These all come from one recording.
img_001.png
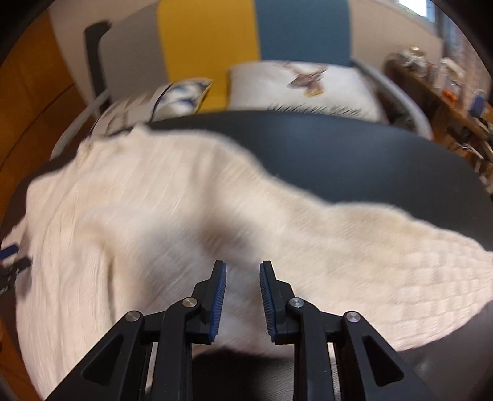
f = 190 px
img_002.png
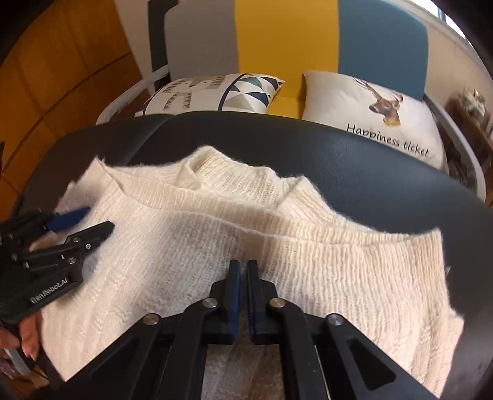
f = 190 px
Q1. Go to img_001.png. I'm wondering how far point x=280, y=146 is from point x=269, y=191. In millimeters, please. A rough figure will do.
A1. 80 mm.

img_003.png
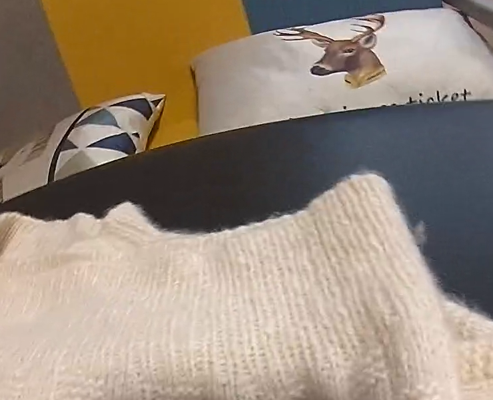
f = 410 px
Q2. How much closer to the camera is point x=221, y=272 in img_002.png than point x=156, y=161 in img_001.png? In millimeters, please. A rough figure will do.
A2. 78 mm.

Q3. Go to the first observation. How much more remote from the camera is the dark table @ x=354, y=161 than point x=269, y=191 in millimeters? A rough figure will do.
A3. 27 mm.

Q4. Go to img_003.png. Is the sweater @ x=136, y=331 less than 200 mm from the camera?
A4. Yes.

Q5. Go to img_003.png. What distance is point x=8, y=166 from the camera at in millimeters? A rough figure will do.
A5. 679 mm.

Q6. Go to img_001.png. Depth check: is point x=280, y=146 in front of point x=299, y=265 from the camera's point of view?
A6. No.

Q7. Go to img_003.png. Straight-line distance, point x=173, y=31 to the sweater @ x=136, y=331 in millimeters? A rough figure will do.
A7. 714 mm.

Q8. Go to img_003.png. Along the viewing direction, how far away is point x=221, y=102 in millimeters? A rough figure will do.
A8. 614 mm.

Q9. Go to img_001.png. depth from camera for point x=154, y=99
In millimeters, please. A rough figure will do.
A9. 507 mm.

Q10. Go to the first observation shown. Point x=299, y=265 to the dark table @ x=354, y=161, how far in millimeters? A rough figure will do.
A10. 148 mm.

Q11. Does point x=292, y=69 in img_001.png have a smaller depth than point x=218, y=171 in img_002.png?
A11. No.

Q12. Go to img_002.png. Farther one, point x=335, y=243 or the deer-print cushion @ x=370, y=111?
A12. The deer-print cushion @ x=370, y=111.

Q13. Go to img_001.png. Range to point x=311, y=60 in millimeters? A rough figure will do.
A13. 489 mm.

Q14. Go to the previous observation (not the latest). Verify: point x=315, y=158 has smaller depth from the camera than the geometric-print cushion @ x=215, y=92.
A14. Yes.

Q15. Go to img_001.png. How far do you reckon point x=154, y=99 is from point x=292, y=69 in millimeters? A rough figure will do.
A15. 463 mm.

